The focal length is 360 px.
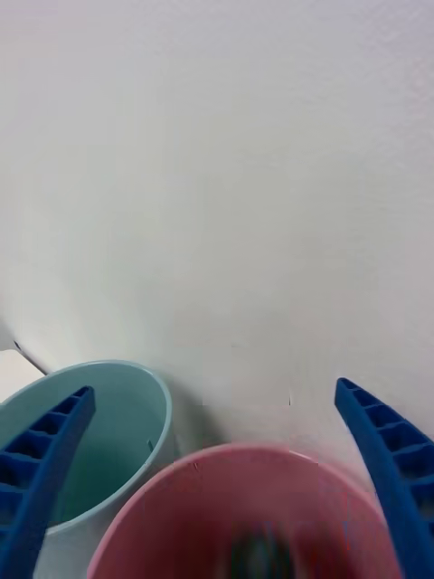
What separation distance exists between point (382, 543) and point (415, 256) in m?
0.15

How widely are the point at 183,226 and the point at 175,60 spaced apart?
0.10 meters

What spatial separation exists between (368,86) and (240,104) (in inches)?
2.46

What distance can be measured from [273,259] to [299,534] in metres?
0.20

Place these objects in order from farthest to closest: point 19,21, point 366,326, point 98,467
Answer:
1. point 98,467
2. point 19,21
3. point 366,326

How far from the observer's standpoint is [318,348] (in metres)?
0.21

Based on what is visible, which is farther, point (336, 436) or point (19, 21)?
point (19, 21)

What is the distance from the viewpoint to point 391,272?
0.521 ft

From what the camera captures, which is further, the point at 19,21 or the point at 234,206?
the point at 19,21

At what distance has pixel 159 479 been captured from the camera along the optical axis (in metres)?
0.23

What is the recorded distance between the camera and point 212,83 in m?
0.18

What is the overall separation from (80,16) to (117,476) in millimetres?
402

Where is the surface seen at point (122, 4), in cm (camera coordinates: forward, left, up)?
(19.7, 5.1, 16.1)

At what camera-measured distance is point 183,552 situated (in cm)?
24.9

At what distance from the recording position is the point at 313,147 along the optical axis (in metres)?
0.16

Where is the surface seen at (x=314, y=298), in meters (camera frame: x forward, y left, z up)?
(0.193, -0.055, -0.004)

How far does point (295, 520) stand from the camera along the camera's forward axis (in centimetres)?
24.8

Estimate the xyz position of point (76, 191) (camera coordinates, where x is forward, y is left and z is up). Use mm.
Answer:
(320, 124, 91)

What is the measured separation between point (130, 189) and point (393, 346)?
0.664 feet

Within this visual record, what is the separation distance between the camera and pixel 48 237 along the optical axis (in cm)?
40.8

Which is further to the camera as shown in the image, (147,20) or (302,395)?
(302,395)

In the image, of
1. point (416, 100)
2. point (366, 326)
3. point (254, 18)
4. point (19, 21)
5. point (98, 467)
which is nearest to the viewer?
point (416, 100)

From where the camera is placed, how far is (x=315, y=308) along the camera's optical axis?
196 millimetres
